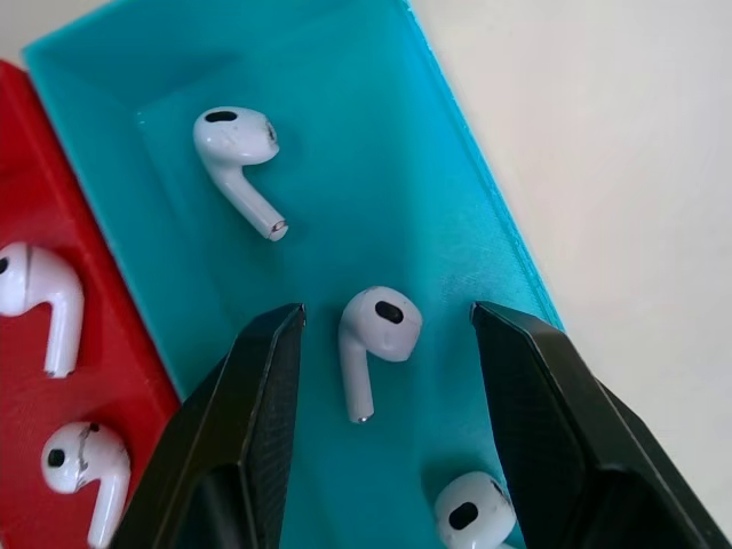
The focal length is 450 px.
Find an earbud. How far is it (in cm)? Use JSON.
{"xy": [37, 277], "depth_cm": 10.3}
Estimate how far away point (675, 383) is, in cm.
11.2
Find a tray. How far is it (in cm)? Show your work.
Location: (380, 182)
Edge pixels: (150, 333), (490, 173)
Size in pixels = sqrt((490 - 150)**2 + (333 - 173)**2) = 376 px
True size ~ 8.4 cm
Depth = focal length * true size / size in pixels = 450 * 8.4 / 376 = 10.1 cm
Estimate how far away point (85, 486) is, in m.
0.119
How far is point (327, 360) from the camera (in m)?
0.111
